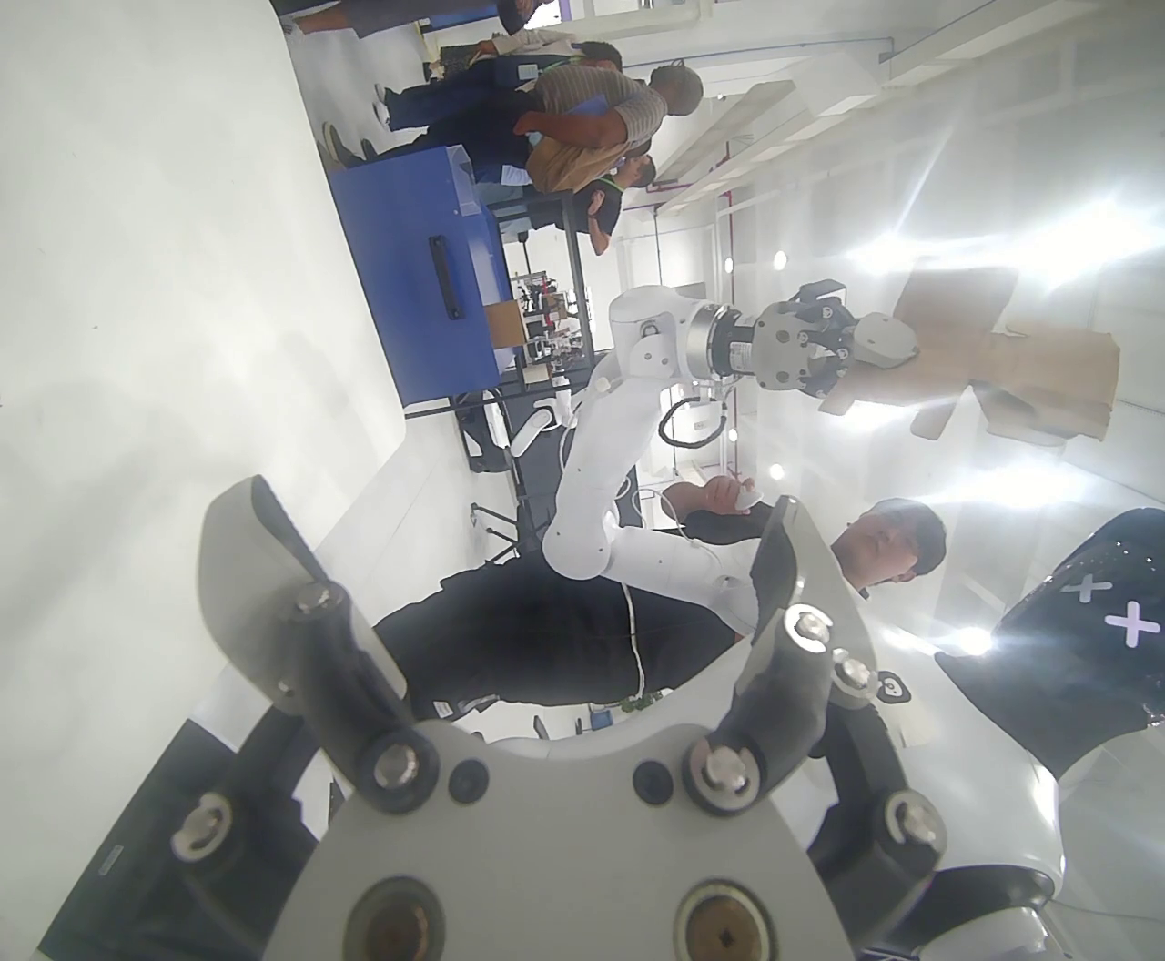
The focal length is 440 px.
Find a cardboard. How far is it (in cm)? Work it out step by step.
Pixel: (507, 331)
Opposite edges: (501, 302), (510, 347)
Apparent size = sqrt((510 - 501)^2 + (347 - 302)^2) = 46 px
Real size: about 8.7 cm
Depth = focal length * real size / apparent size = 440 * 8.7 / 46 = 83.2 cm
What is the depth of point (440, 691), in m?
1.037
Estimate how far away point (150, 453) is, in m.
0.270
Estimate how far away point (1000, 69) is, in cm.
313.8
